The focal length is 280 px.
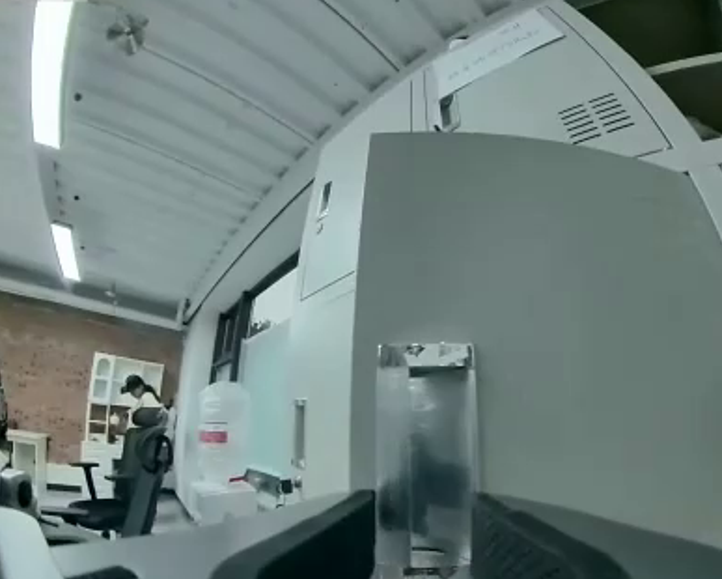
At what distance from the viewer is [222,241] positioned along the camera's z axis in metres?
3.031

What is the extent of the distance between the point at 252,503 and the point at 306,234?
51.68 inches

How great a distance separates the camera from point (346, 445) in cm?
31.7

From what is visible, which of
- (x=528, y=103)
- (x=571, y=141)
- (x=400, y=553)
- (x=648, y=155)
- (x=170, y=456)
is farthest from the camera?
(x=170, y=456)

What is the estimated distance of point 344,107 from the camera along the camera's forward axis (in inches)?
66.98

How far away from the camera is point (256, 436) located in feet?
7.338

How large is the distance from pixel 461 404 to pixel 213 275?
365.1 centimetres

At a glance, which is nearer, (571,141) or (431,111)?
(571,141)

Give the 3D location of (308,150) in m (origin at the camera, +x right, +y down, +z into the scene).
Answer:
(-0.387, -0.991, 2.023)

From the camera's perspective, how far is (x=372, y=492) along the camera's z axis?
88 millimetres

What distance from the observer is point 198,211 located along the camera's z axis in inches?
101.86

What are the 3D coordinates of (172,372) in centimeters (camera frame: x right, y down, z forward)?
(-298.1, 114.0, 402.1)

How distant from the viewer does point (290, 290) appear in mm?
2544

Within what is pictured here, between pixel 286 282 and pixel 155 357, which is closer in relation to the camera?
pixel 286 282

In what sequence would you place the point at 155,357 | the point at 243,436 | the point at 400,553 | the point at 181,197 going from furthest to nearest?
the point at 155,357 → the point at 181,197 → the point at 243,436 → the point at 400,553

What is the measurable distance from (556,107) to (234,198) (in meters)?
2.620

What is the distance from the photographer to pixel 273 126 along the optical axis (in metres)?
1.827

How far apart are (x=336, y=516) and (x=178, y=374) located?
16.576ft

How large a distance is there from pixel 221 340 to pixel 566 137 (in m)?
4.243

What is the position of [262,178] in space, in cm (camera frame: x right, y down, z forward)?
(-78.4, -88.2, 225.0)

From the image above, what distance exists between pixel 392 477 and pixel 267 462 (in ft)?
7.788

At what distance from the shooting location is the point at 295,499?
0.360 meters

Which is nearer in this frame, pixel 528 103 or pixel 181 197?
pixel 528 103
